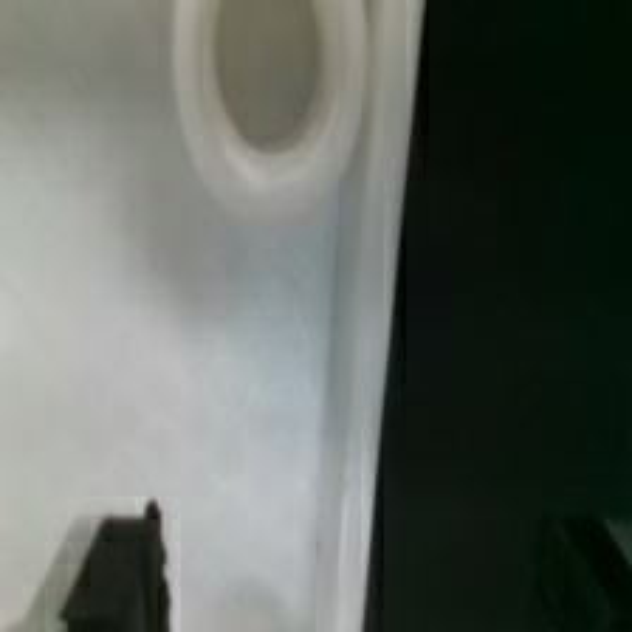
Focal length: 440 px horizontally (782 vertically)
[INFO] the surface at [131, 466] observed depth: 0.116m
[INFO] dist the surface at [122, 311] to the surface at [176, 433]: 0.022m
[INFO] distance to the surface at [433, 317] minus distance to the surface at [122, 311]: 0.025m
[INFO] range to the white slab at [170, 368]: 0.112m
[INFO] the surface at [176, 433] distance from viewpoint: 0.115m
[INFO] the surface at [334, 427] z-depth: 0.120m
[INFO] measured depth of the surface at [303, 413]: 0.118m
